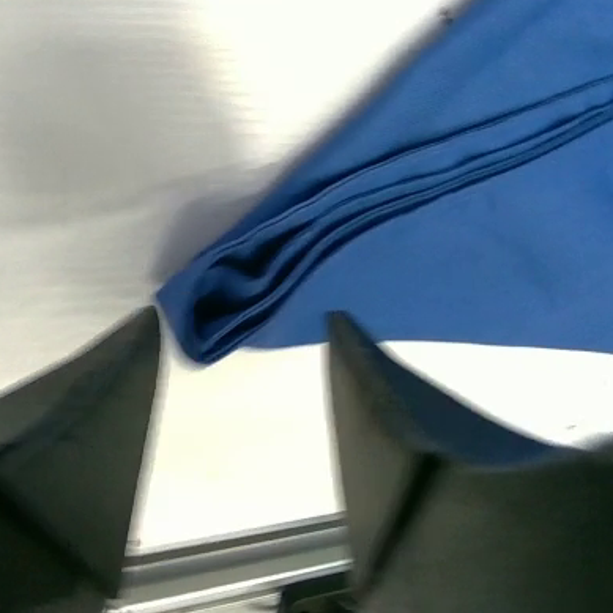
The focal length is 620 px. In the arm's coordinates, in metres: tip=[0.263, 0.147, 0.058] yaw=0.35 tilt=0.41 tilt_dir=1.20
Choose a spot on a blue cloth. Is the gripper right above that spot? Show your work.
Blue cloth: at (555, 182)
Spot straight below the gripper: (207, 220)
Gap right in the picture ≈ 0.120 m
Gap up in the picture ≈ 0.000 m
Picture right, in the arm's axes = (cos(yaw), sin(yaw)) = (cos(0.35), sin(0.35)) = (0.939, 0.343)
Picture up, in the arm's axes = (-sin(yaw), cos(yaw)) = (-0.343, 0.939)
Move = gap right × picture right + gap up × picture up = 0.120 × (0.939, 0.343) + 0.000 × (-0.343, 0.939) = (0.113, 0.041) m
Goal = tip + move = (0.263, 0.147) + (0.113, 0.041) = (0.376, 0.188) m
Length of the move = √(0.113² + 0.041²) = 0.120 m
Lined up (within 0.02 m)? 0.120 ≥ 0.02, so no
